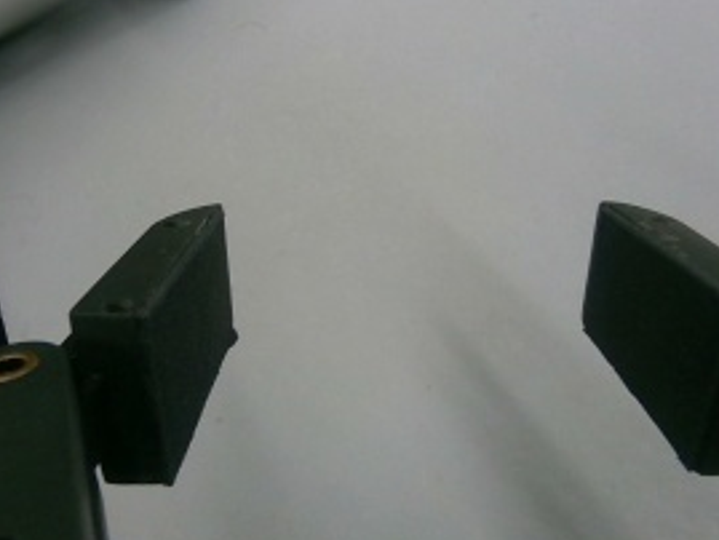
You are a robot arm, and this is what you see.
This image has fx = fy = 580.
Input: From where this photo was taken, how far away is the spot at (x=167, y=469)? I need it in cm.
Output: 7.9 centimeters
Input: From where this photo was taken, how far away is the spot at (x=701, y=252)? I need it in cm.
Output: 8.2 centimeters
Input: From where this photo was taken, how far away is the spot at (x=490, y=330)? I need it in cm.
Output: 16.9 centimeters
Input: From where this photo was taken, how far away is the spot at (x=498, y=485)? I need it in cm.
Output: 14.6 centimeters
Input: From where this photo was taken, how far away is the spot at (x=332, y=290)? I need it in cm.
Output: 19.4 centimeters
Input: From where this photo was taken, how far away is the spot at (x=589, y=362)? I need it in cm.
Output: 15.5 centimeters
